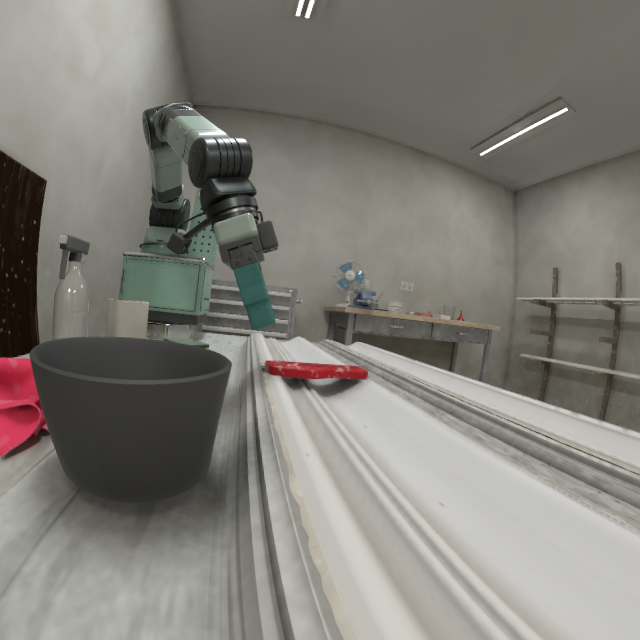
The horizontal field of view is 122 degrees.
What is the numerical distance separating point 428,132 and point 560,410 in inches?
117.87

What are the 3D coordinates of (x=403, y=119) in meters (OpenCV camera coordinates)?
(0.776, -1.863, 2.288)

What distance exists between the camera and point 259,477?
5.90 inches

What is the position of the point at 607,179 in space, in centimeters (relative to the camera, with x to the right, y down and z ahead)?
(285.4, -139.5, 176.1)

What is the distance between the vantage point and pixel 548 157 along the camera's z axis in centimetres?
215.2

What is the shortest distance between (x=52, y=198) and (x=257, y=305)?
1147mm

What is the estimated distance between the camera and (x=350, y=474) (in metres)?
0.168

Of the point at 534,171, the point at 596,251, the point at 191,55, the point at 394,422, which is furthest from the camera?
the point at 534,171

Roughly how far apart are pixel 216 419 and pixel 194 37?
99.60 inches

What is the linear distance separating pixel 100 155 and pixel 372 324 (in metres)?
1.988

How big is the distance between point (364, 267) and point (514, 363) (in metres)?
2.206

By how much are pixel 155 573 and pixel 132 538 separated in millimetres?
28

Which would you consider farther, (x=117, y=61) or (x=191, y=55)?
(x=191, y=55)

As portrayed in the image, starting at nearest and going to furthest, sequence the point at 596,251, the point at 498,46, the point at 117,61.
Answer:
the point at 117,61 → the point at 498,46 → the point at 596,251

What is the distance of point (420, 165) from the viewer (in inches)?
109.50

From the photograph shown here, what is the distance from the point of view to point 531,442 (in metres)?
0.197

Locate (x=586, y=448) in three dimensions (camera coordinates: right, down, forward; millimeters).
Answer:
(223, 108, 165)

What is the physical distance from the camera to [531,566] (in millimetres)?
79

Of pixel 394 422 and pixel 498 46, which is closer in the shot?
pixel 394 422

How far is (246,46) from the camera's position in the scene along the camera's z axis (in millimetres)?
1495

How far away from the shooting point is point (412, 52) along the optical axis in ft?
4.685

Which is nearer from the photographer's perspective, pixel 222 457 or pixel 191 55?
pixel 222 457

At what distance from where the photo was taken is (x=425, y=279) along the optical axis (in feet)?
9.326
